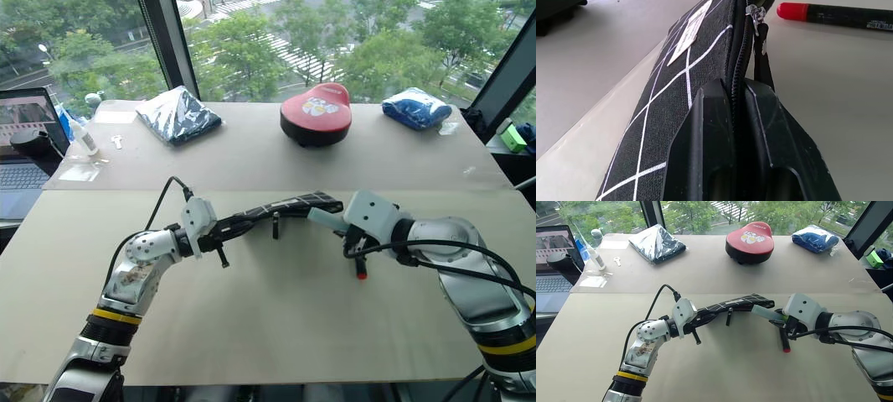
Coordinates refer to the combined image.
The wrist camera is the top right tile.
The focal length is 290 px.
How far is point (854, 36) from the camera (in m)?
0.253
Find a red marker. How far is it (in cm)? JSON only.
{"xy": [848, 17], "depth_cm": 25.8}
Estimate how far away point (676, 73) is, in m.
0.151
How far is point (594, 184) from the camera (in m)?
0.175
